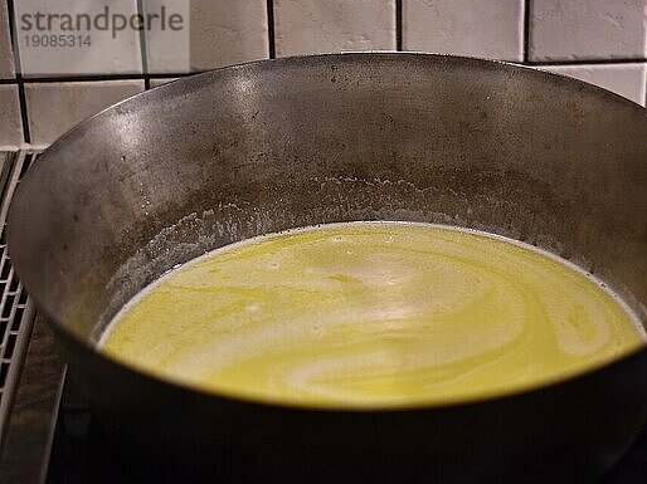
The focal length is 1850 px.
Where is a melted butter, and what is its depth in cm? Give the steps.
Position in the image: (373, 317)
Opposite edges: (108, 328), (633, 317)
Apparent size = sqrt((633 - 108)^2 + (328 - 317)^2) = 525 px
Real size ≈ 20.8 cm
Depth = focal length * real size / apparent size = 1850 * 20.8 / 525 = 73.3 cm
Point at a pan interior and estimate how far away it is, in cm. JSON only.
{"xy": [370, 174], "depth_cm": 79.2}
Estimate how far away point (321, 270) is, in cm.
76.7
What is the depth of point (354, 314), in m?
0.736
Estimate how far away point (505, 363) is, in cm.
70.0
